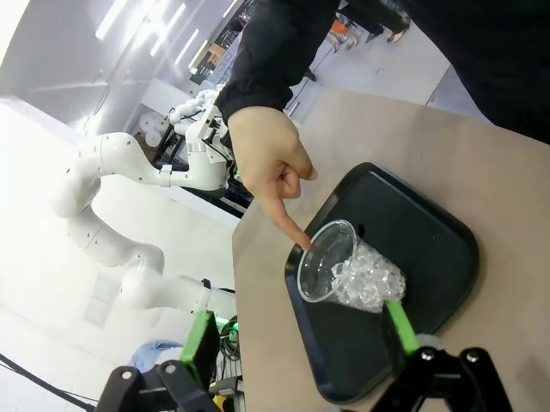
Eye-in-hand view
- Let me know the depth of pixel (247, 81).
- 1.0 feet
- Could you estimate how far pixel (361, 224) is from the camera?
- 1.5 feet
- For this image, determine the depth of pixel (115, 353).
- 7.5 feet
- Pixel (141, 221) is how far from the camera?
- 5.9 feet
- Depth to pixel (320, 63), please.
- 14.7 feet
- Does pixel (48, 163) or pixel (360, 75) sit farther from the camera?
- pixel (360, 75)
